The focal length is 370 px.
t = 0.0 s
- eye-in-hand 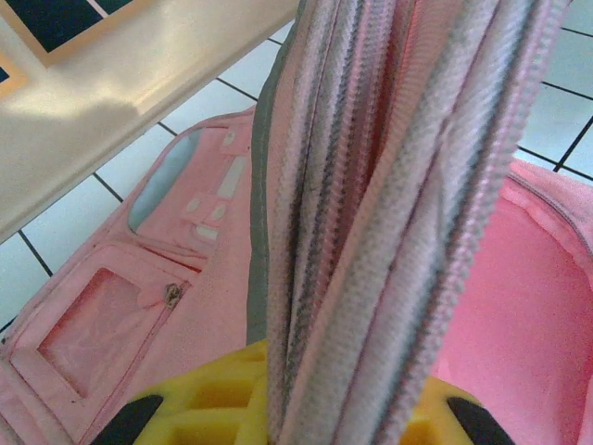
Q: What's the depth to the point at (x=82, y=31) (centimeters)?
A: 38.4
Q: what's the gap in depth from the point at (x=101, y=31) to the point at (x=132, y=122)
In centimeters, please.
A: 7.1
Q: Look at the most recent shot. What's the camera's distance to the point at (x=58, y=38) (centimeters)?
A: 37.3
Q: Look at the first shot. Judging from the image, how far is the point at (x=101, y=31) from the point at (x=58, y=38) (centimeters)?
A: 4.4
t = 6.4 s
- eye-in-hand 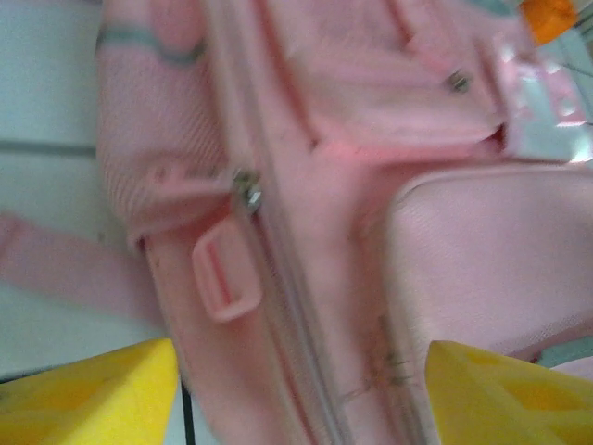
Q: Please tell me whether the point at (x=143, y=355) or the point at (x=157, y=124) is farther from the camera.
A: point at (x=157, y=124)
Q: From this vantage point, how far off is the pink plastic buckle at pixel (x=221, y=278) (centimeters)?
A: 13.8
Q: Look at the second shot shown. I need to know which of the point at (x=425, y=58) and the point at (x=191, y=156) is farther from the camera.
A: point at (x=425, y=58)
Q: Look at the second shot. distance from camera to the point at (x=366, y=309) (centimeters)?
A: 14.3
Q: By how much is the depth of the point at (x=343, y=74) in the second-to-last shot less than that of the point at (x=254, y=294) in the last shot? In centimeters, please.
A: 6.7
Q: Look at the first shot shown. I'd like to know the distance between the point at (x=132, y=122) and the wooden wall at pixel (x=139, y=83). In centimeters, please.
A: 4.9
